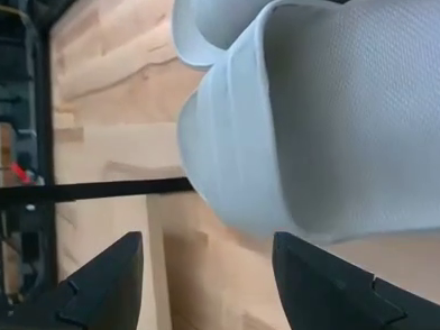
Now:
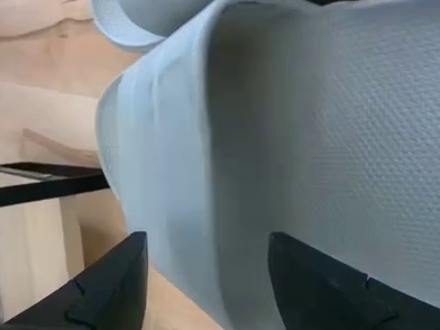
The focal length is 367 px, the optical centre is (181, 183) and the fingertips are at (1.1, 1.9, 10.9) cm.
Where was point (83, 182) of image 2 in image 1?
[167, 182]
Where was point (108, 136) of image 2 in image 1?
[188, 142]
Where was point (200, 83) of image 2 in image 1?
[262, 66]
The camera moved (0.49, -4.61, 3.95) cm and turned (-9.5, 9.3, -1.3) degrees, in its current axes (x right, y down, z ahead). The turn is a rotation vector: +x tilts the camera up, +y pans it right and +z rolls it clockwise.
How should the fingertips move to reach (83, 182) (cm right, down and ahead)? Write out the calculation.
In image 1: (167, 182)
Lens distortion: small
Without the rotation = (167, 182) rotated by (9.5, -9.3, 1.3) degrees = (106, 119)
Parallax in y = 119 − 182 = -63 px
Pixels from centre = 119 − 183 = -64 px
Depth = (focal length × move down − pixels from centre × move ahead) / parallax = (367 × (-4.61) − (-64) × 3.95) / (-63) = (-1691.87 − (-252.8)) / (-63) = -1439.07 / (-63) = 22.8 cm
Right of the camera = (x − centre x) × depth / focal length = (83 − 181) × 22.8 / 367 = -6.1 cm
Down from the camera = (y − centre y) × depth / focal length = (182 − 183) × 22.8 / 367 = -0.1 cm
From the fingertips = (right, down, depth) − fingertips = (-6.1, -0.1, 22.8) − (1.1, 1.9, 10.9) = (-7.2, -2.0, 11.9) cm
Would the fingertips close on that exact spot? no
